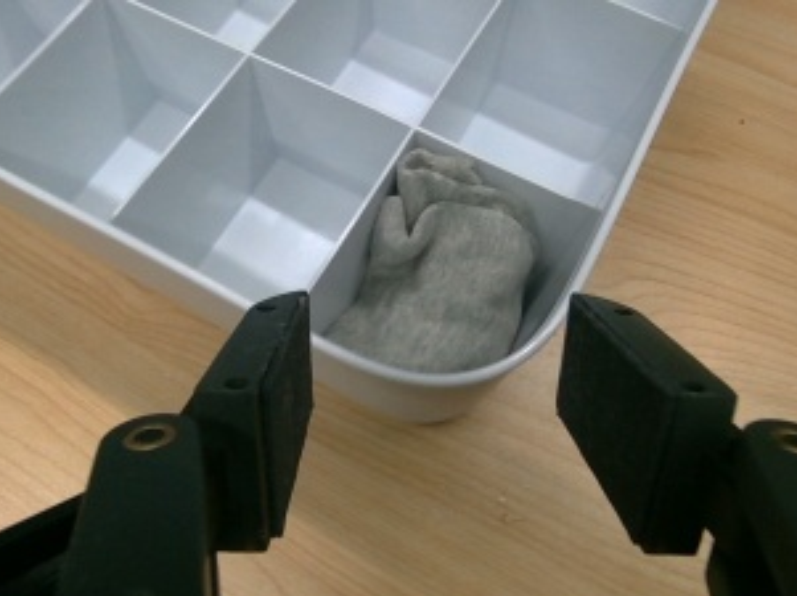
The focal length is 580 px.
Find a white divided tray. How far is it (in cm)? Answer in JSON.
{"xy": [191, 128], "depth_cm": 18.0}
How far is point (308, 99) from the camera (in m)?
0.196
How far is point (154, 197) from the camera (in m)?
0.182
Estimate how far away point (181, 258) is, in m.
0.208
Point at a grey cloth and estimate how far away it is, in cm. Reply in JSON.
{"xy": [427, 321], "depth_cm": 17.8}
